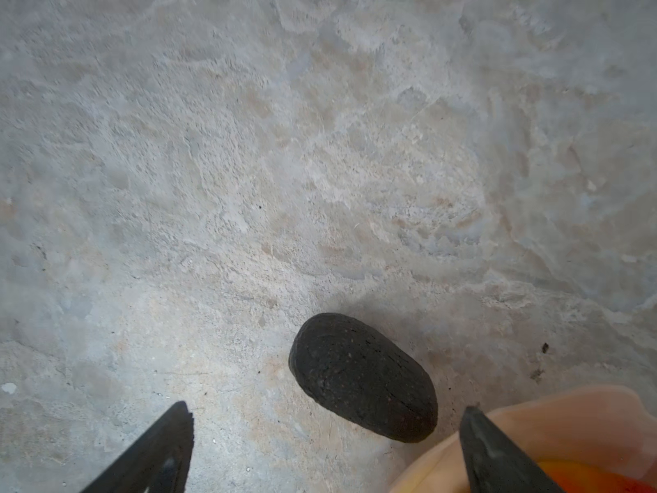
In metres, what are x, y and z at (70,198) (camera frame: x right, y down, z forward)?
(-0.175, -0.030, 0.196)

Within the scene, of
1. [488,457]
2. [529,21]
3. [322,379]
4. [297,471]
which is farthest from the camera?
[529,21]

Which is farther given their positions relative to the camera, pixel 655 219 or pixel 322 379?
pixel 655 219

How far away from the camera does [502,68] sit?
19.7 cm

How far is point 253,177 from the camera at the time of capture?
19.4 cm

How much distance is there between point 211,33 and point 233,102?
0.049 metres

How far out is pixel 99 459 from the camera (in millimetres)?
181

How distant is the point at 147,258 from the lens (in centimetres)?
19.1

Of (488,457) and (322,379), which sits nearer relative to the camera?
(488,457)

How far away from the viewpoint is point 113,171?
197 millimetres

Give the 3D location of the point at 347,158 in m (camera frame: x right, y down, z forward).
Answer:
(0.013, -0.056, 0.193)

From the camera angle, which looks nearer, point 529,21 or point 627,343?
point 627,343

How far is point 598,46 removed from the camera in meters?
0.196

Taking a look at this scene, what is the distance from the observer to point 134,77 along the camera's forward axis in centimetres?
20.2

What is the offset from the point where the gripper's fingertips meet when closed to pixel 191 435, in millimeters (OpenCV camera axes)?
(-48, 6, 0)

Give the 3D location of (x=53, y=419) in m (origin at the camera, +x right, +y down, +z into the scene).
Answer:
(-0.180, 0.106, 0.184)

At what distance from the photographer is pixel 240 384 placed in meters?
0.183

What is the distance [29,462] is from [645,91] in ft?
1.582

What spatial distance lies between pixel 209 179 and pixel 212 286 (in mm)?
68

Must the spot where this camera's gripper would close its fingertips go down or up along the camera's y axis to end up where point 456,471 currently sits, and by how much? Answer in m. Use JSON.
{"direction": "down", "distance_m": 0.060}

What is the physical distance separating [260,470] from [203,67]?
25.8 cm

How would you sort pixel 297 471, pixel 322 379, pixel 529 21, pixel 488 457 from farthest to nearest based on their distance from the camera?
pixel 529 21 > pixel 297 471 > pixel 322 379 > pixel 488 457

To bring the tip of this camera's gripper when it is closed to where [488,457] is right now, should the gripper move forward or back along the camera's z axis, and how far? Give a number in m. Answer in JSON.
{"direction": "back", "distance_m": 0.023}

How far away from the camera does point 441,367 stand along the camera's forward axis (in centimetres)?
18.1

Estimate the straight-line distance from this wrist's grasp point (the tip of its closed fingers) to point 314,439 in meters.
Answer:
0.109

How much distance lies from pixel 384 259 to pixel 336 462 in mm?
129

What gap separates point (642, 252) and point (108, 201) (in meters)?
0.369
